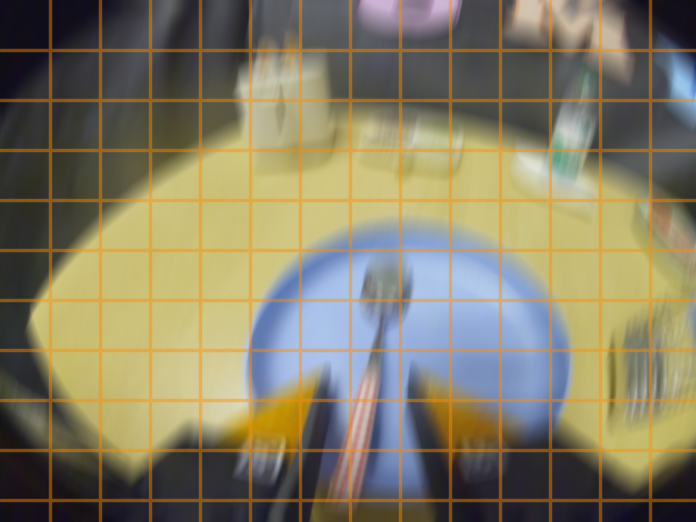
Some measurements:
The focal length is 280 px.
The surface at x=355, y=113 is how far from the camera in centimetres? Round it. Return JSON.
{"value_cm": 57}
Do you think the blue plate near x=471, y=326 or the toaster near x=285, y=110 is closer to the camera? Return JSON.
{"value": "blue plate"}
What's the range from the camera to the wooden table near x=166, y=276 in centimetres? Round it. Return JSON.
{"value_cm": 25}
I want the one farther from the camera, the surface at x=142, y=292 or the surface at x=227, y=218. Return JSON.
{"value": "surface at x=227, y=218"}
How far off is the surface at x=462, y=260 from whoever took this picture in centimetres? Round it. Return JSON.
{"value_cm": 22}
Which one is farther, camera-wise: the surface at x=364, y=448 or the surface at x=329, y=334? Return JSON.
{"value": "surface at x=329, y=334"}
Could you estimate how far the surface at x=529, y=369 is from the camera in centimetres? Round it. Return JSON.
{"value_cm": 15}
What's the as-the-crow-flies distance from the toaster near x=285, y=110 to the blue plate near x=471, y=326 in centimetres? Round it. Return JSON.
{"value_cm": 37}
